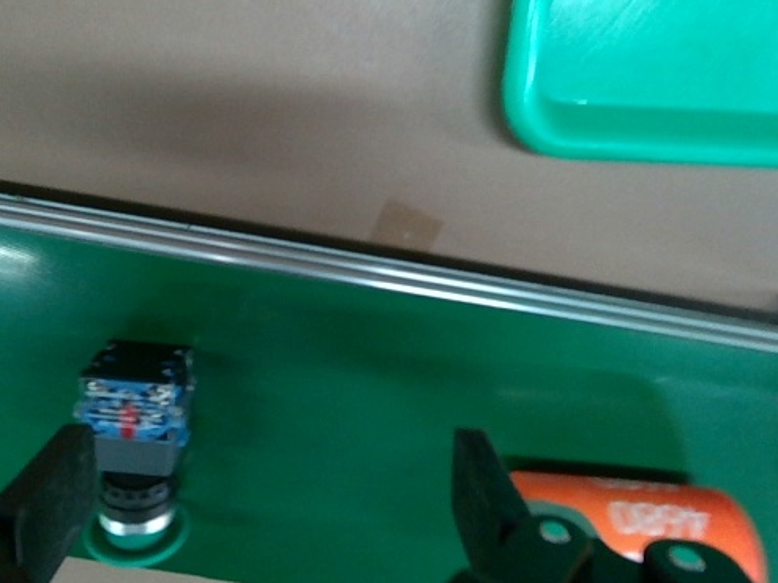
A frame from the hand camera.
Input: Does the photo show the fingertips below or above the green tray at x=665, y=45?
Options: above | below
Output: below
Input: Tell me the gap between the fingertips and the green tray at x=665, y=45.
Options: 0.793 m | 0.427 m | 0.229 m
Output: 0.229 m
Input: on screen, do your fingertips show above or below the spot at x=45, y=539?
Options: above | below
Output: above
